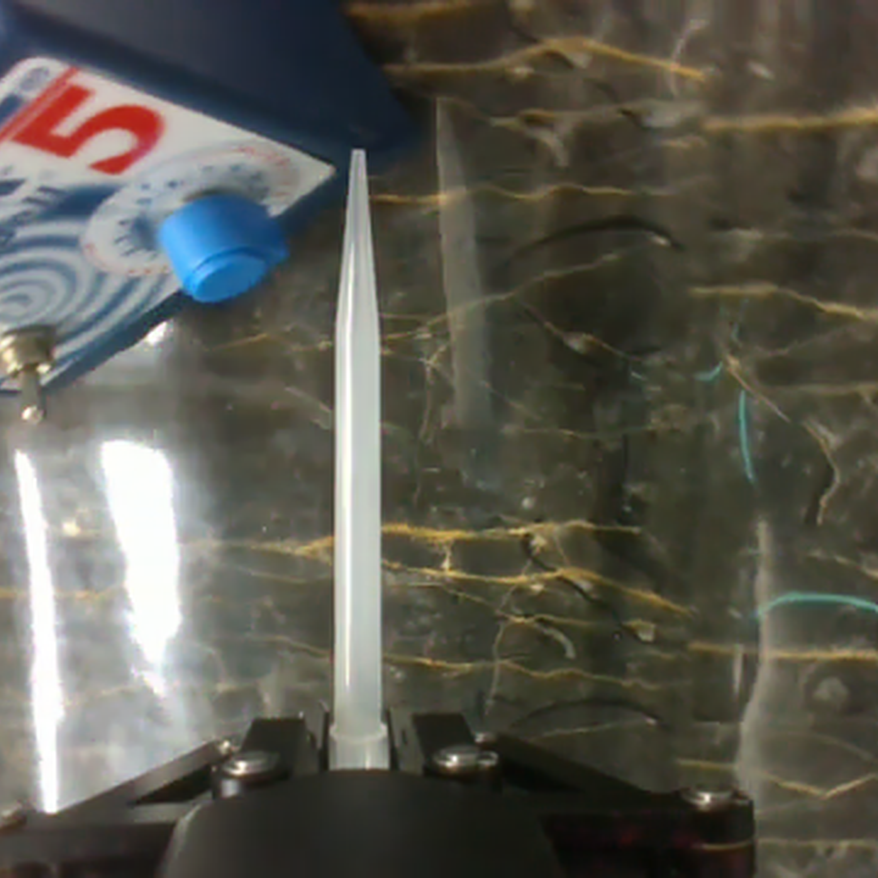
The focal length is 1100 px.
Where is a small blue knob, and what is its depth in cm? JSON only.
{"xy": [218, 235], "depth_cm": 22.7}
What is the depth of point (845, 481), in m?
0.294
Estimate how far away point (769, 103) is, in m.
0.264
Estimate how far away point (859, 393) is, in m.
0.284
